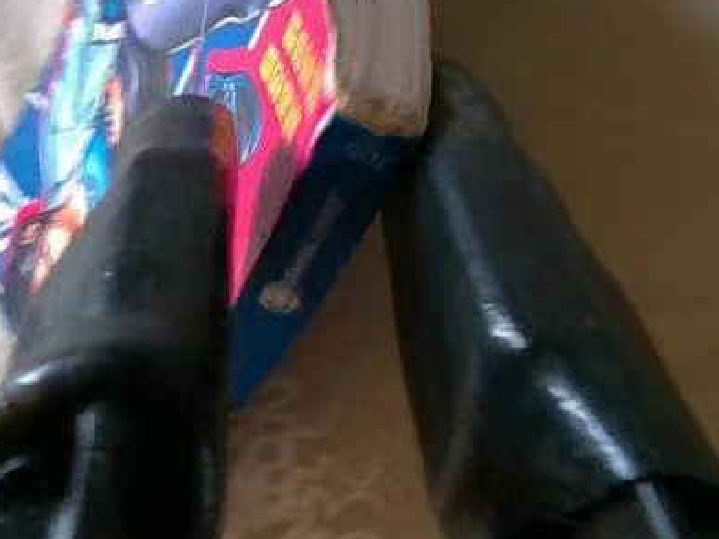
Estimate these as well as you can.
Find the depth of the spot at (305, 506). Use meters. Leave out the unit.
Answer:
0.189
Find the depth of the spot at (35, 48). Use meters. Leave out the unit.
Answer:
0.228
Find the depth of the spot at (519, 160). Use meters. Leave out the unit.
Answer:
0.071
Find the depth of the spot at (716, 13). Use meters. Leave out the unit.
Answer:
0.135
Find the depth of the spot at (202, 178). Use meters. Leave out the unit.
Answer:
0.066
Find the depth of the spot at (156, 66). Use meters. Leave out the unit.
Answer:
0.163
